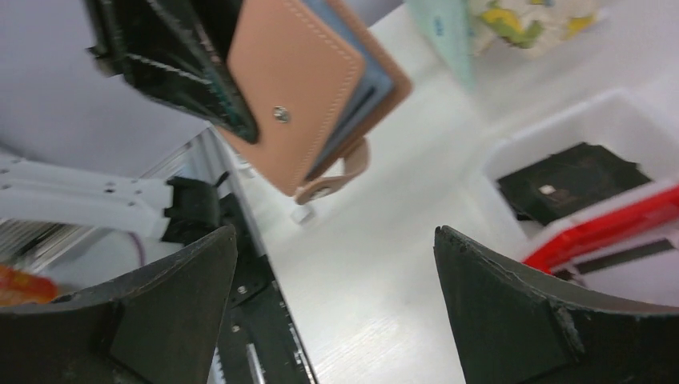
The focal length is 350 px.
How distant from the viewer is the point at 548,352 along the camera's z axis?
69 mm

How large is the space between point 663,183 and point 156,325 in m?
0.398

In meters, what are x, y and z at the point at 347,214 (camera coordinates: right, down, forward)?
(0.014, 0.032, 0.507)

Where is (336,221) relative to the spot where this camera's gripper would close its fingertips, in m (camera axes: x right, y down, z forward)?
(0.000, 0.024, 0.359)

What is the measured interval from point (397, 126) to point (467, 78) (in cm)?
13.9

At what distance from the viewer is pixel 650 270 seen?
32.1 centimetres

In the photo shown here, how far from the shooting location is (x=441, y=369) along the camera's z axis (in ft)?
1.206

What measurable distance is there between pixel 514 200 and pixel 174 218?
40.8 cm

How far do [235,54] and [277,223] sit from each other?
405mm

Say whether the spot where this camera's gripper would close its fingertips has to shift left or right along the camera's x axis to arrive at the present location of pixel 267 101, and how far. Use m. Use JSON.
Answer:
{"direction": "left", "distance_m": 0.032}

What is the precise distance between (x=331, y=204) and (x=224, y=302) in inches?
15.53

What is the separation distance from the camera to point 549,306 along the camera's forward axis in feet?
0.224

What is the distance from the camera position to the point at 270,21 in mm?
138

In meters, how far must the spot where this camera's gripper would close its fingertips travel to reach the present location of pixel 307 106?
0.056

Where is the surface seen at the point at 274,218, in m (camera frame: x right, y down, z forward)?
(-0.102, 0.040, 0.557)

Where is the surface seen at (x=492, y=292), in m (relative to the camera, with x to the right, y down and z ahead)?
(0.042, 0.027, 0.093)

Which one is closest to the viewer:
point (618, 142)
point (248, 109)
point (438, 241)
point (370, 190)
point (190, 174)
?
point (438, 241)

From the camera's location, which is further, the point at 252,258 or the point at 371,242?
the point at 252,258

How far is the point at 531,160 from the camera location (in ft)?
1.360

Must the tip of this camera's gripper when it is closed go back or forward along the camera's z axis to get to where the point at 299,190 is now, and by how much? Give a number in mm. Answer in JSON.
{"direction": "forward", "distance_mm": 47}

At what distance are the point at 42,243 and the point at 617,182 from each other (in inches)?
41.81

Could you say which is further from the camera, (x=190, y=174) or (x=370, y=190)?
(x=190, y=174)

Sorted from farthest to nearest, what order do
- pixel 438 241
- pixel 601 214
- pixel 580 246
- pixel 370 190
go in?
1. pixel 370 190
2. pixel 580 246
3. pixel 601 214
4. pixel 438 241

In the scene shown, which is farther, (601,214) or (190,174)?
(190,174)

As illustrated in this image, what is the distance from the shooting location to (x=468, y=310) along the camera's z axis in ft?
0.363

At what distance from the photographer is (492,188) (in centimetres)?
39.3

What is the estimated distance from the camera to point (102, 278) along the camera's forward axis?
0.648 m
